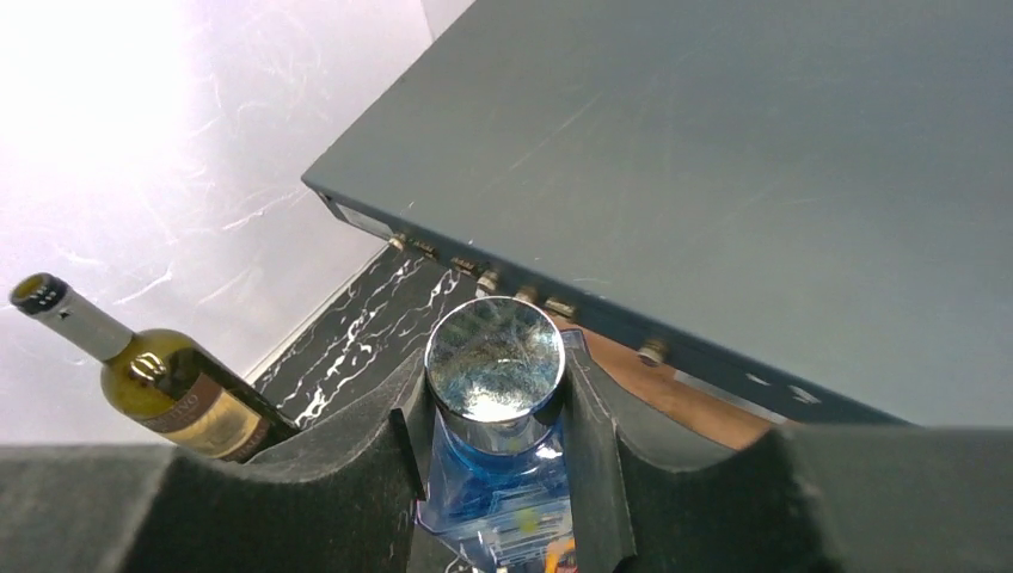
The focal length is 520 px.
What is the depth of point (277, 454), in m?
0.074
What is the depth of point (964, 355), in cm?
17.2
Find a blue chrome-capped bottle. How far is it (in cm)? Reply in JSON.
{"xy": [493, 510], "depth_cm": 14.1}
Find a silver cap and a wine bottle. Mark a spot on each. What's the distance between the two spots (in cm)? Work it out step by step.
Silver cap: pixel (493, 349), depth ~ 12.2 cm
Wine bottle: pixel (170, 387), depth ~ 39.8 cm
Gap in the image plane ~ 26.6 cm
Depth gap = 39.8 - 12.2 = 27.6 cm
Total distance = sqrt(gap in the image plane**2 + depth gap**2) = sqrt(26.6**2 + 27.6**2) = 38.3 cm
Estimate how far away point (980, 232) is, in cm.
19.3
